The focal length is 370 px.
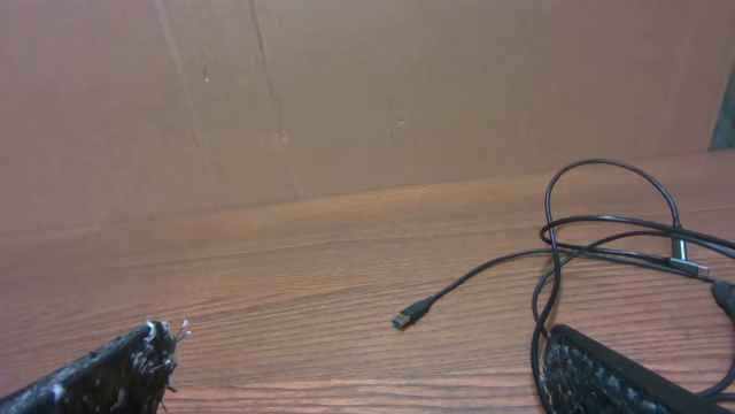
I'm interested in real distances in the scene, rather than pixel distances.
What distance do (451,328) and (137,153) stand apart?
598mm

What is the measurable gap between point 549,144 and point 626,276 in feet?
0.958

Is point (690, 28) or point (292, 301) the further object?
point (690, 28)

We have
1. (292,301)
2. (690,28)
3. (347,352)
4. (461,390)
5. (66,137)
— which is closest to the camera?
(461,390)

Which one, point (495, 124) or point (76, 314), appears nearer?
point (76, 314)

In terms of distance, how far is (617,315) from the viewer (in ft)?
1.053

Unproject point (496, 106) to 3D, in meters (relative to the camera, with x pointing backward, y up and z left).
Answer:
(-0.576, 0.153, -0.206)

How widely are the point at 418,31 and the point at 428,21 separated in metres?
0.019

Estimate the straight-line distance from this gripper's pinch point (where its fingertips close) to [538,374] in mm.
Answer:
246

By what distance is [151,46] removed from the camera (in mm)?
566

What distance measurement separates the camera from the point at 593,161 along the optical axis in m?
0.604

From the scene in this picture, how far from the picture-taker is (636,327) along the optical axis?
12.07 inches

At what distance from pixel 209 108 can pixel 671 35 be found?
69.4cm

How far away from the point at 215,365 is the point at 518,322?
0.278 meters

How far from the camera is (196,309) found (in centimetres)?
42.0

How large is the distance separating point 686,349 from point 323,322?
30.1cm

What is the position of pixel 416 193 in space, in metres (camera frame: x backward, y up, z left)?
(-0.608, 0.019, -0.085)

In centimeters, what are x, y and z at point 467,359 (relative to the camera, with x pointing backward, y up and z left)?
(-30.5, -12.7, -8.6)

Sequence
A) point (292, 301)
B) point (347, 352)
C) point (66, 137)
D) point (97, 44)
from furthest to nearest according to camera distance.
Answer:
point (66, 137) > point (97, 44) > point (292, 301) > point (347, 352)

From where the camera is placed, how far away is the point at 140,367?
0.268 feet

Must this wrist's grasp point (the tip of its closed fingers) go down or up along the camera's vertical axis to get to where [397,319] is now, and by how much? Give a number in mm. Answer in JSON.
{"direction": "down", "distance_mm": 71}

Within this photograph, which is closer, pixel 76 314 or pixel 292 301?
pixel 292 301

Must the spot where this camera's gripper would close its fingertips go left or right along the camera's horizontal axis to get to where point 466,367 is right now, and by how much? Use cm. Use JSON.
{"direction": "right", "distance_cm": 8.3}

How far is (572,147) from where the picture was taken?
23.52 inches

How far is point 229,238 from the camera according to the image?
1.867 ft

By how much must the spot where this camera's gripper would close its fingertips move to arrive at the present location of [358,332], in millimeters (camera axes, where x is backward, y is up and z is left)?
(-256, -85, 5)

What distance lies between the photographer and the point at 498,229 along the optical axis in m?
0.473
